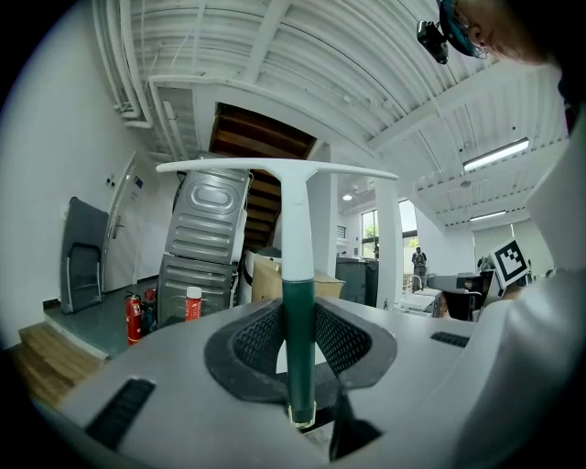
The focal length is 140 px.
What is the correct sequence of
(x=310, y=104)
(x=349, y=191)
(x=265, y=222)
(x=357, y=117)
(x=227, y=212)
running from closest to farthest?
(x=227, y=212), (x=310, y=104), (x=357, y=117), (x=265, y=222), (x=349, y=191)

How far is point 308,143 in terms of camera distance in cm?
163.7

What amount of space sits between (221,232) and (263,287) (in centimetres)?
48.3

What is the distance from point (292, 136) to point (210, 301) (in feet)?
6.340

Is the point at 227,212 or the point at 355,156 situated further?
the point at 355,156

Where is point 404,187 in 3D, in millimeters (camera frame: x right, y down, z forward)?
(2137, -886, 2211)

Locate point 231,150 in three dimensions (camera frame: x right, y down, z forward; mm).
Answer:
(-819, -1061, 1540)

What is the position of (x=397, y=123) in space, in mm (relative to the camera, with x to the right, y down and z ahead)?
(1272, -1353, 1193)

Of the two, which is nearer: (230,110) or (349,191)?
(230,110)

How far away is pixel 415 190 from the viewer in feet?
8.028

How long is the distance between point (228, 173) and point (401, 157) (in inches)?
99.69

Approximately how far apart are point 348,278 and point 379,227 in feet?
2.703

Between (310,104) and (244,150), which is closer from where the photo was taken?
(310,104)

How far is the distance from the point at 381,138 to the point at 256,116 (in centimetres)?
160.3

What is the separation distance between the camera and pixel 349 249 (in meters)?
4.854

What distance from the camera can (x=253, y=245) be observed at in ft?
8.897

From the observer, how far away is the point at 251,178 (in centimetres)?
117.1

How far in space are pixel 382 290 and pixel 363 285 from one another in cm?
25.8

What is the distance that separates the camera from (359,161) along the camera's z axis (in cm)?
172.9

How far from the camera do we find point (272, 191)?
205.8 cm

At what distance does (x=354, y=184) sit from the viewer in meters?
3.869

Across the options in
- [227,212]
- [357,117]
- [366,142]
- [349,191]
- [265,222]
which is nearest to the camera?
[227,212]

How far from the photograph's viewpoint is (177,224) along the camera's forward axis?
0.775 metres
